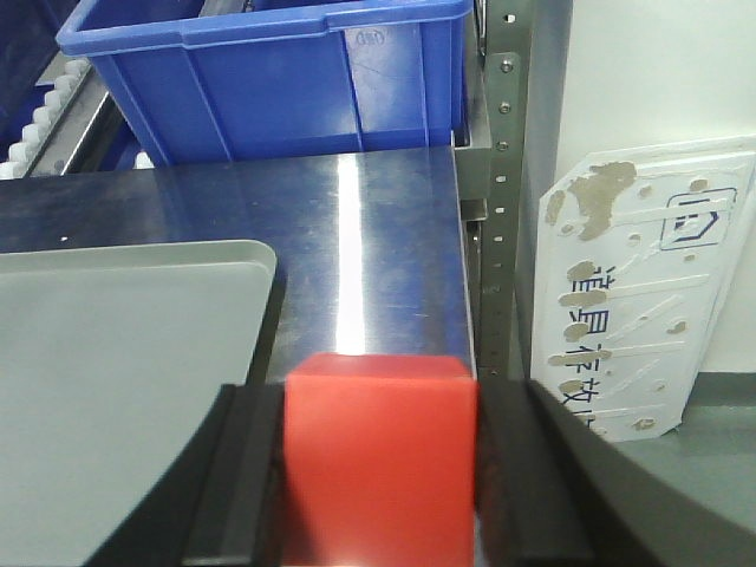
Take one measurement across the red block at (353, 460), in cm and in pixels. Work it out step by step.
Actual span ≈ 3.2 cm
Opposite edges: (284, 459), (474, 462)
Span in the image = √((474 - 284)² + (462 - 459)²) = 190 px
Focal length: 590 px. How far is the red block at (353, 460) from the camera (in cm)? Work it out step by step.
Depth = focal length × actual span / span in the image = 590 × 3.2 / 190 = 9.9 cm
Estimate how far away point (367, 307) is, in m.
0.404
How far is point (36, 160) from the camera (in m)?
0.666
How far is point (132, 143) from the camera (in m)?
0.703
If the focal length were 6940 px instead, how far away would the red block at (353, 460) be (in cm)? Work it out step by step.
Depth = focal length × actual span / span in the image = 6940 × 3.2 / 190 = 116.9 cm
